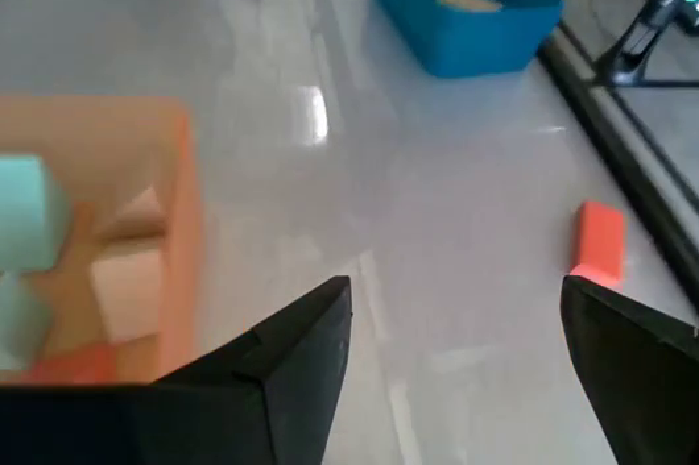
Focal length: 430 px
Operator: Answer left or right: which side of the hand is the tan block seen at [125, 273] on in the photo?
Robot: left
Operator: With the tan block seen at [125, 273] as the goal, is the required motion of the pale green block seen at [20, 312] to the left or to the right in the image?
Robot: right
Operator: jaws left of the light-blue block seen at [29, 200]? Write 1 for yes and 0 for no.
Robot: 0
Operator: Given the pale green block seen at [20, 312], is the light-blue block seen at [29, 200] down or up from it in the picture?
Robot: up
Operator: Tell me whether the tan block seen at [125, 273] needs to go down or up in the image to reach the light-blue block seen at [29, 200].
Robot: up
